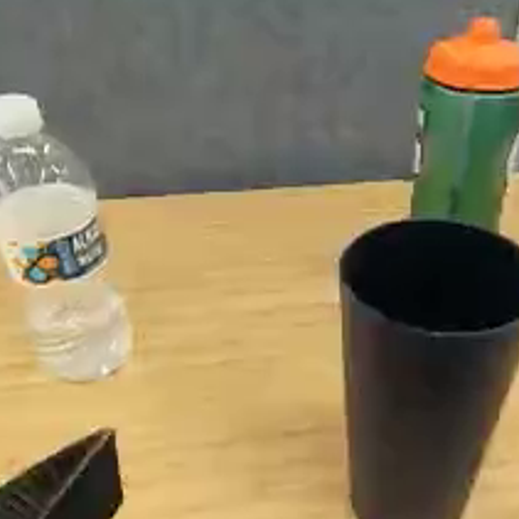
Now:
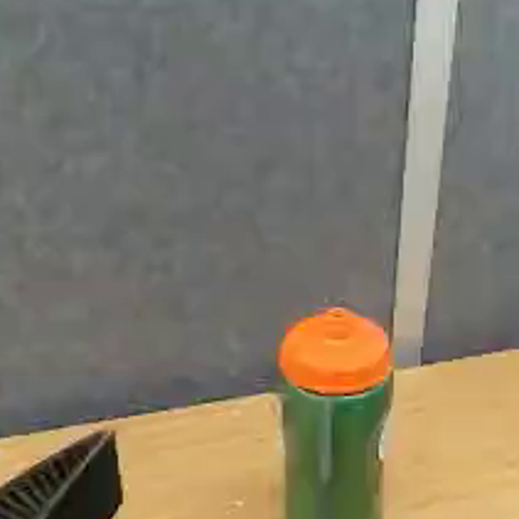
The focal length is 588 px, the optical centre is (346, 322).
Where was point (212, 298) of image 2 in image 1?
[334, 80]
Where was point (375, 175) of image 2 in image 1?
out of view
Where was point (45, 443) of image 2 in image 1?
[181, 204]
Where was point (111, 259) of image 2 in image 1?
[248, 27]
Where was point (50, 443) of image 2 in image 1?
[186, 204]
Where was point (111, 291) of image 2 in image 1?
[245, 62]
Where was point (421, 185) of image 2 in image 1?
out of view
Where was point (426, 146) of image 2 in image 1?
out of view
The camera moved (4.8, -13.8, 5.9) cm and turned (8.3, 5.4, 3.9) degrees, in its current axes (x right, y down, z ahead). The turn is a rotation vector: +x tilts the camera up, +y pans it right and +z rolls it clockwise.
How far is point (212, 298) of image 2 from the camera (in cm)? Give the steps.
In image 1: (334, 80)
Lens distortion: small
Without the rotation = (334, 80) rotated by (-8.3, -5.4, -3.9) degrees = (267, 176)
Parallax in y = 176 − 298 = -122 px
Pixels from centre = 176 − 322 = -146 px
Depth = (focal length × move down − pixels from centre × move ahead) ÷ parallax = (588 × (-13.8) − (-146) × 5.9) ÷ (-122) = (-8114.4 − (-861.4)) ÷ (-122) = -7253 ÷ (-122) = 59.5 cm
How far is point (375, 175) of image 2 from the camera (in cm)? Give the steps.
In image 1: out of view, so can't triangulate
Estimated depth ≈ 58.3 cm
